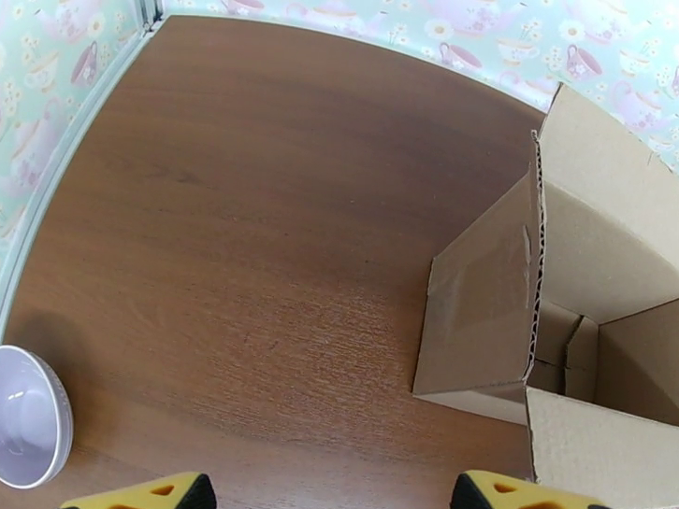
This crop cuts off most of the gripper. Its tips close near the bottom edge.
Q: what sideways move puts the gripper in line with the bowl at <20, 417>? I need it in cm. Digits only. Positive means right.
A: -29
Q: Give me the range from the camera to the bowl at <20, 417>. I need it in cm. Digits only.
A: 25
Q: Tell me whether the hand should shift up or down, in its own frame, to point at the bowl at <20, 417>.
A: down
